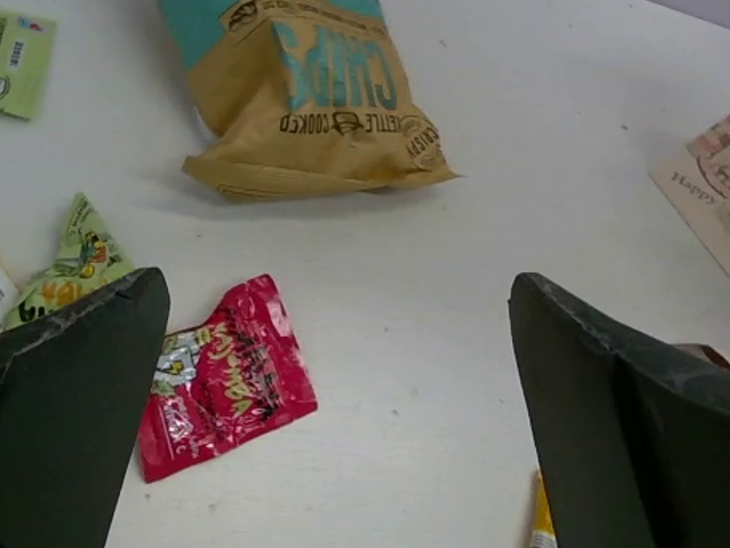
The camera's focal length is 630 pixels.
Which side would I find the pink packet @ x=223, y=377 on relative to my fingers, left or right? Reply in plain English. From the hand's current position, the pink packet @ x=223, y=377 is to the left.
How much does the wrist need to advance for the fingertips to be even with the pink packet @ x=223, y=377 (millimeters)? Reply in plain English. Projected onto the approach axis, the distance from the fingertips to the pink packet @ x=223, y=377 comes to 73 mm.
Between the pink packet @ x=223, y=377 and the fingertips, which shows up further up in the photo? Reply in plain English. In the photo, the fingertips appear further up.
